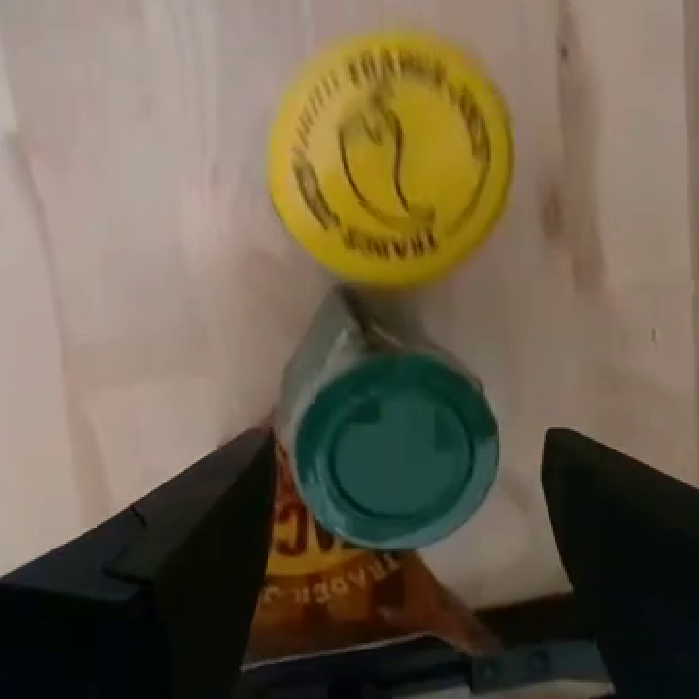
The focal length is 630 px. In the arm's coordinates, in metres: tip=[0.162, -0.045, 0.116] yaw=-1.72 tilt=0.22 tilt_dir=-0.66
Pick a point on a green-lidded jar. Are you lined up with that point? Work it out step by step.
Green-lidded jar: at (387, 445)
Going straight down, the gripper lands at: (390, 435)
Gap right in the picture ≈ -0.001 m
Gap up in the picture ≈ -0.002 m
Picture right, in the arm's axes = (cos(yaw), sin(yaw)) = (cos(-1.72), sin(-1.72)) = (-0.149, -0.989)
Picture up, in the arm's axes = (-sin(yaw), cos(yaw)) = (0.989, -0.149)
Move = gap right × picture right + gap up × picture up = -0.001 × (-0.149, -0.989) + (-0.002) × (0.989, -0.149) = (-0.002, 0.001) m
Target = tip + move = (0.162, -0.045) + (-0.002, 0.001) = (0.160, -0.044) m
Distance to move = √((-0.002)² + 0.001²) = 0.002 m
Lined up (within 0.02 m)? 0.002 < 0.02, so yes
